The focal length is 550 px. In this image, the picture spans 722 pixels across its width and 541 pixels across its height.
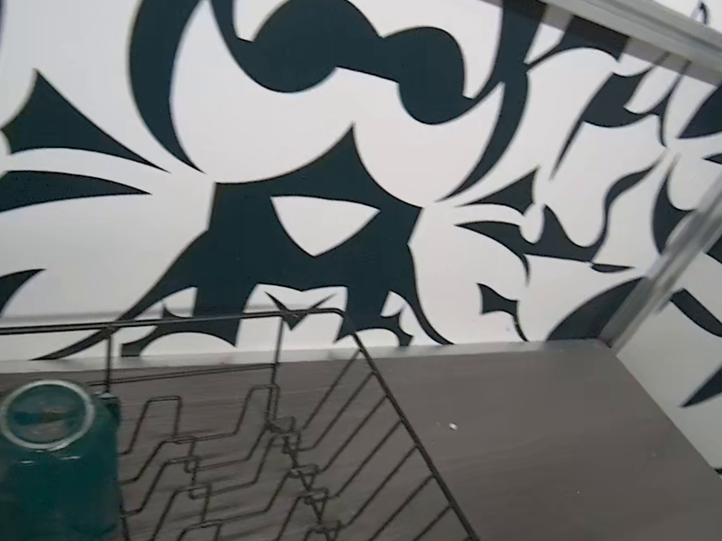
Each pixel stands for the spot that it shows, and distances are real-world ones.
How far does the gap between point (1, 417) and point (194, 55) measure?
0.279 m

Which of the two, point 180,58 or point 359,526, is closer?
point 180,58

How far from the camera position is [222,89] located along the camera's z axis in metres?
0.461

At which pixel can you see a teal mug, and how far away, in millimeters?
[42,488], 288 millimeters

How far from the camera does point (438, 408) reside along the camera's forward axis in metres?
0.645

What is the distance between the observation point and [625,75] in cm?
62.9

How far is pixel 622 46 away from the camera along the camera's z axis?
60.3cm

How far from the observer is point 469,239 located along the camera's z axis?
0.687m

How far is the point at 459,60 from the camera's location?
21.06 inches

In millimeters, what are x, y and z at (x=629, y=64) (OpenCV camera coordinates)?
(293, -206, 622)

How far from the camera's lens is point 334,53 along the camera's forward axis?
1.586 ft

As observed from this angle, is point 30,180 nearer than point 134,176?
Yes

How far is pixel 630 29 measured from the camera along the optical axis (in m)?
0.550

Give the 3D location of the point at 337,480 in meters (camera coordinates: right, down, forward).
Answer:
(-0.022, 0.191, 0.509)

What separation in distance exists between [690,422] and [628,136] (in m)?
0.461

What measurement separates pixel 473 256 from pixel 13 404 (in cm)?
53.6

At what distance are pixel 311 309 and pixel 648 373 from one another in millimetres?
633

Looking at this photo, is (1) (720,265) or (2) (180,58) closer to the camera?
(2) (180,58)
